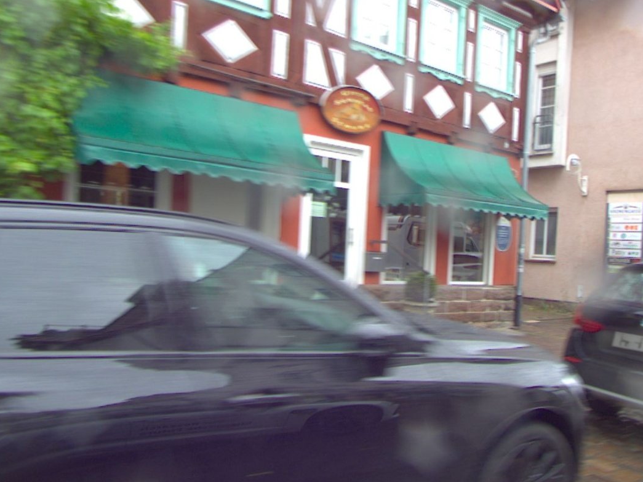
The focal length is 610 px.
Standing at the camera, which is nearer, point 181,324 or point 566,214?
point 181,324

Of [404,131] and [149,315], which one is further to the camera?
[404,131]

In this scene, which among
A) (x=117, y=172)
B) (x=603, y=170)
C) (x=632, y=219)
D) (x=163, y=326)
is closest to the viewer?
(x=163, y=326)

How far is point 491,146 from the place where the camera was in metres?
11.5

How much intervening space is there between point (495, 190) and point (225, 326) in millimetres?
8995

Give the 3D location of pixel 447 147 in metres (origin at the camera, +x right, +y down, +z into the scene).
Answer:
(2.17, -1.55, 10.60)

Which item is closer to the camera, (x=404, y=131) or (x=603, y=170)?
(x=404, y=131)

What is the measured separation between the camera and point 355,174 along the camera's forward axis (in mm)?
9539

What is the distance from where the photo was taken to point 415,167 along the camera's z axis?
9.57 m

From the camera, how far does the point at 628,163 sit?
13.8 metres

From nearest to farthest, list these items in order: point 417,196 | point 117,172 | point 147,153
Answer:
1. point 147,153
2. point 117,172
3. point 417,196

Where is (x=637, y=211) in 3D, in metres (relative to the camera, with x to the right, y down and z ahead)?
(6.87, -0.62, 13.40)

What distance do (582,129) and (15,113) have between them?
1281 centimetres

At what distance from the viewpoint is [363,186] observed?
31.3ft

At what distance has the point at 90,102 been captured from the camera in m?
6.50

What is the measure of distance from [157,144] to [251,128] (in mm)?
1739

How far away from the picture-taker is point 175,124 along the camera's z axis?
709 cm

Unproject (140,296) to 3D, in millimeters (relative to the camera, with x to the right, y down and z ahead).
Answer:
(-651, 190, 2148)

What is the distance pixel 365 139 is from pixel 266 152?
2382 mm

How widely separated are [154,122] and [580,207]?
36.8 ft

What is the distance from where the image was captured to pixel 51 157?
5.86 m

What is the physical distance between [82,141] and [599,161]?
1228 centimetres

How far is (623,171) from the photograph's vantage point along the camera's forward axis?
13902 millimetres
